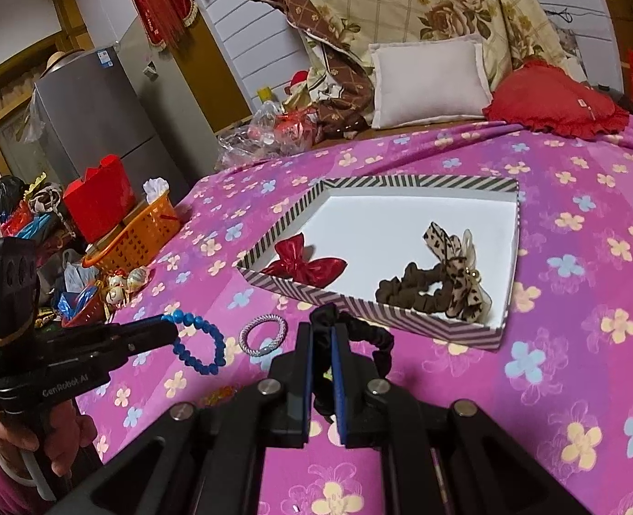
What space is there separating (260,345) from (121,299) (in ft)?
1.478

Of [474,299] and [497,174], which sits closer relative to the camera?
[474,299]

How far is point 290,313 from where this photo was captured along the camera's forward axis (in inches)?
12.63

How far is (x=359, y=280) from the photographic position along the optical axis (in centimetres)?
31.5

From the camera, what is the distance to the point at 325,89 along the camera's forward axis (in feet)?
2.999

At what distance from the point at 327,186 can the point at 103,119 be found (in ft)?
4.617

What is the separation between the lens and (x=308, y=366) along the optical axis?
8.8 centimetres

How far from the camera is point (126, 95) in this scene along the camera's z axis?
1.117 meters

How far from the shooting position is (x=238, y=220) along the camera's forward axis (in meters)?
0.602

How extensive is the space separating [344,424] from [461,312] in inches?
6.73

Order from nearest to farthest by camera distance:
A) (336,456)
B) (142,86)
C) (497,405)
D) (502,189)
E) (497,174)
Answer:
1. (497,405)
2. (336,456)
3. (502,189)
4. (497,174)
5. (142,86)

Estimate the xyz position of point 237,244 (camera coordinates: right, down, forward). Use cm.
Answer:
(-14.7, -2.4, 51.1)

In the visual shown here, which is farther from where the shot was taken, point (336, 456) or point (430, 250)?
point (430, 250)

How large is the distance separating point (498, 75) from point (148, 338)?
1073 millimetres

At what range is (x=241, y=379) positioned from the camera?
26.9 centimetres

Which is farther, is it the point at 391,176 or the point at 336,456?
the point at 391,176

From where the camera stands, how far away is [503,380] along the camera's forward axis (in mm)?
166

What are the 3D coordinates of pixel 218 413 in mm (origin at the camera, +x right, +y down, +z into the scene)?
(-28, 44, 67)

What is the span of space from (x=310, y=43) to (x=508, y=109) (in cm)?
70.6

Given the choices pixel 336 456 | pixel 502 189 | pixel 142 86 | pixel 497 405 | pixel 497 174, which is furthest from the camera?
pixel 142 86

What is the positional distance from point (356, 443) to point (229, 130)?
1114 mm

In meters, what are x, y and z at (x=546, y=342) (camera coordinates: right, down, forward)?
(0.191, 0.070, 0.167)

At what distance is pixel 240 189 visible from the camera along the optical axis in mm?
776
